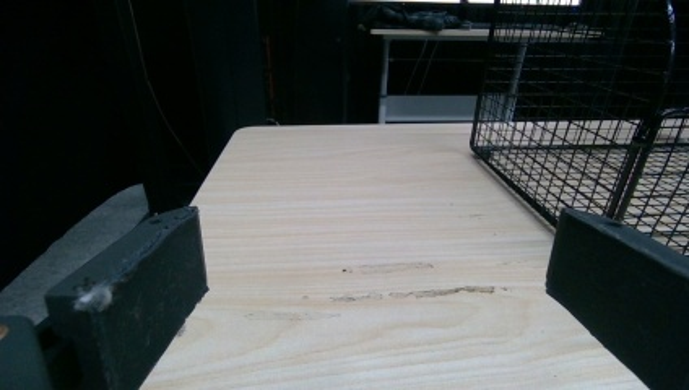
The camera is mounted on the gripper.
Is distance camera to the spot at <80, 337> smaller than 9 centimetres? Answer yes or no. Yes
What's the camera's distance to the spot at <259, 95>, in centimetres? 149.9 centimetres
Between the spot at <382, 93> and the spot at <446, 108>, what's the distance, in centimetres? 36.2 centimetres
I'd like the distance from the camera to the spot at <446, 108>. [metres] 1.953 metres
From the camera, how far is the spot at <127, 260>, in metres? 0.061 metres
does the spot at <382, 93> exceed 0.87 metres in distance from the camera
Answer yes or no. Yes
